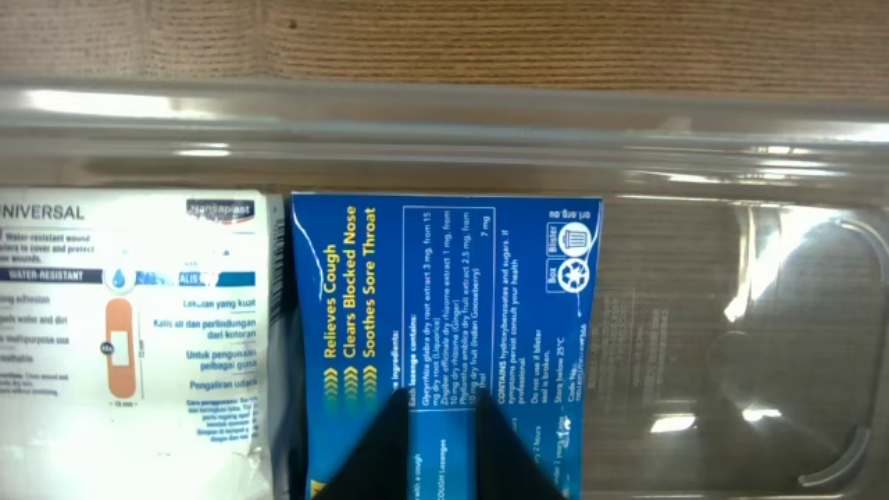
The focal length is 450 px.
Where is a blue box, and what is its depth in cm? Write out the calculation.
Location: (446, 279)
Edge pixels: (305, 344), (585, 350)
Apparent size = sqrt((585 - 305)^2 + (350 - 344)^2) = 280 px
True size ≈ 7.4 cm
Distance = focal length * true size / apparent size = 450 * 7.4 / 280 = 11.9 cm
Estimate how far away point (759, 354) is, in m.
0.16
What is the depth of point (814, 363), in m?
0.16
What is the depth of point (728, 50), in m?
0.15
